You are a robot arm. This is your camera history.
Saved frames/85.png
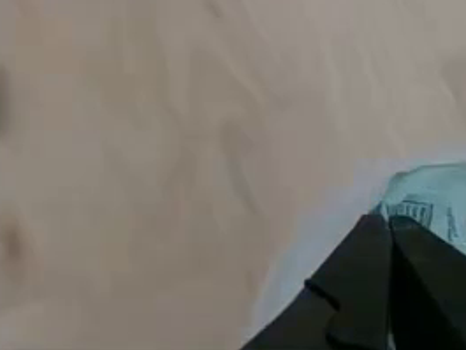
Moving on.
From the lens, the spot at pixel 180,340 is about 0.196 metres away.
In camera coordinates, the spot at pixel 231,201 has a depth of 0.200 metres.
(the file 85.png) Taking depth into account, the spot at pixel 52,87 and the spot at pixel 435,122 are 0.139 metres apart.
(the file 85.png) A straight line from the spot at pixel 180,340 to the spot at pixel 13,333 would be 0.056 metres long.
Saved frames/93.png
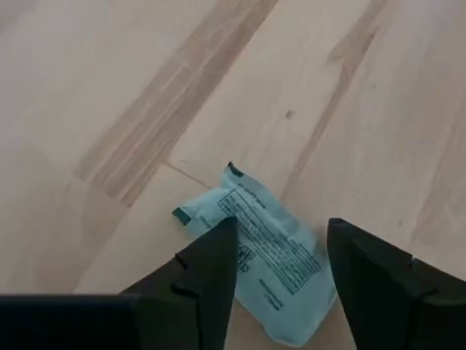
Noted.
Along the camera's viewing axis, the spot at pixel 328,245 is 0.103 metres out.
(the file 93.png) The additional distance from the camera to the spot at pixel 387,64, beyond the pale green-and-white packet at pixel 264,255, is 0.026 metres.
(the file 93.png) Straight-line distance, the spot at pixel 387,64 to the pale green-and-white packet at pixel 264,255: 0.096 metres.
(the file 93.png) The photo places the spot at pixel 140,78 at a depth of 0.128 metres.
